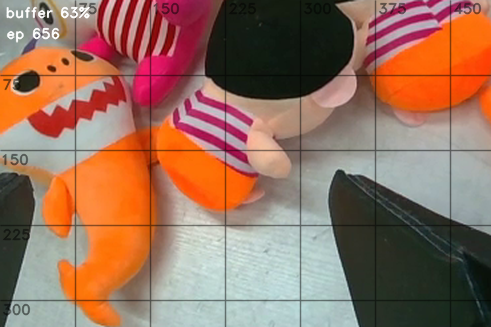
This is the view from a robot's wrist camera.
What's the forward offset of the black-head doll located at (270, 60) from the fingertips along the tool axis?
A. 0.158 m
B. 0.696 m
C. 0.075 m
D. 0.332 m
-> A. 0.158 m
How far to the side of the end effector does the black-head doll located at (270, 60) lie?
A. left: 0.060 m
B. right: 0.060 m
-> B. right: 0.060 m
